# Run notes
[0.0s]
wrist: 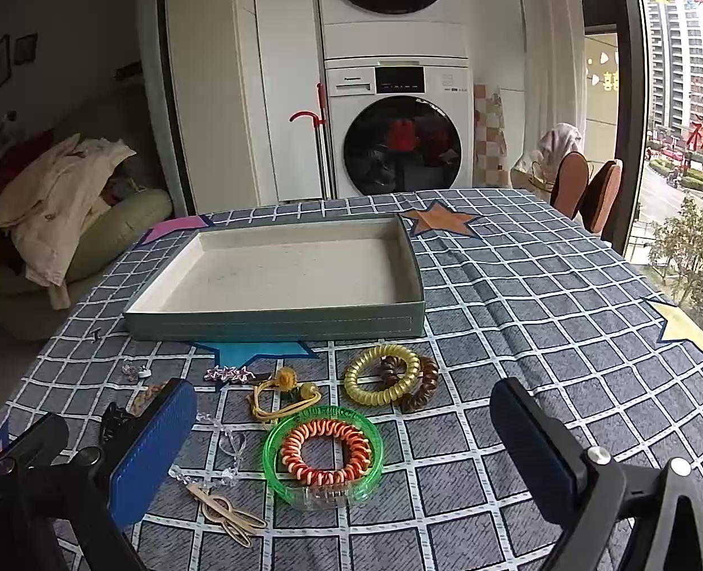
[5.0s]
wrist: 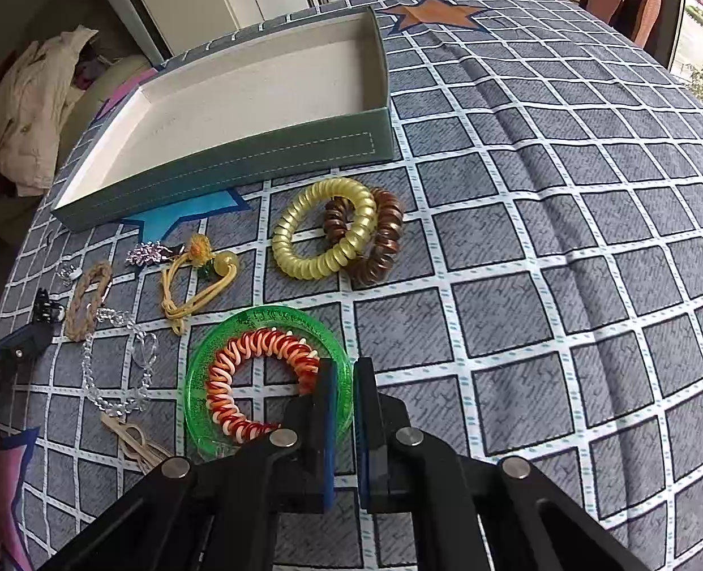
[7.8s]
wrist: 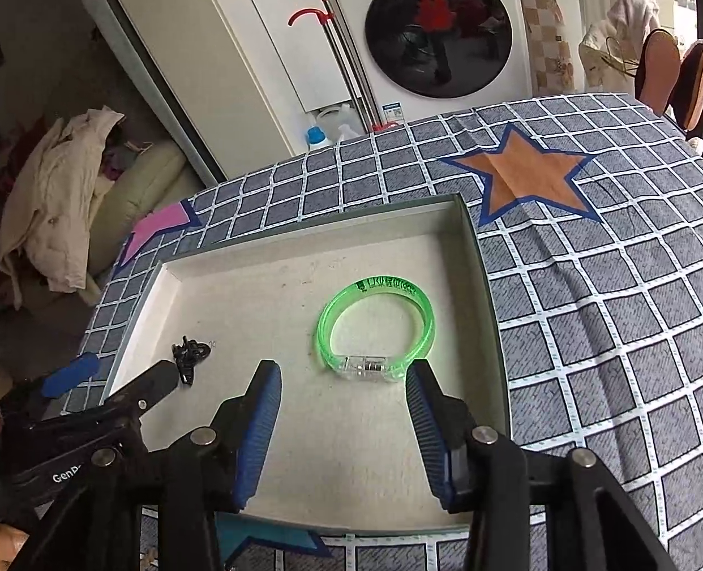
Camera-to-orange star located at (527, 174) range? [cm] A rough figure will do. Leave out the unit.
28

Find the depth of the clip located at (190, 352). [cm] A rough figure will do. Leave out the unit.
26

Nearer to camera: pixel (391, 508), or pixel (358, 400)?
pixel (391, 508)

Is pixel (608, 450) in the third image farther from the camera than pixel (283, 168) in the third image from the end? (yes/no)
no

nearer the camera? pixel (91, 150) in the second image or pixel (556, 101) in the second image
pixel (556, 101) in the second image

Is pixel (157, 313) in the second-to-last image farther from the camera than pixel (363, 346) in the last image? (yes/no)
no

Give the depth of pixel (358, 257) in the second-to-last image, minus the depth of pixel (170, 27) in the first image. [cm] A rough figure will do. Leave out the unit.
-69

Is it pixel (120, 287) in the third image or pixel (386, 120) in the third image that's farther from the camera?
pixel (386, 120) in the third image

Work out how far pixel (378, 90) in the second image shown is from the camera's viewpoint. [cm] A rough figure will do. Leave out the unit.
23

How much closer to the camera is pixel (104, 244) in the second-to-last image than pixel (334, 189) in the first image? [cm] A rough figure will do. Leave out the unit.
115

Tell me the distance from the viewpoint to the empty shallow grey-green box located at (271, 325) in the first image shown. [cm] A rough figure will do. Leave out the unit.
29

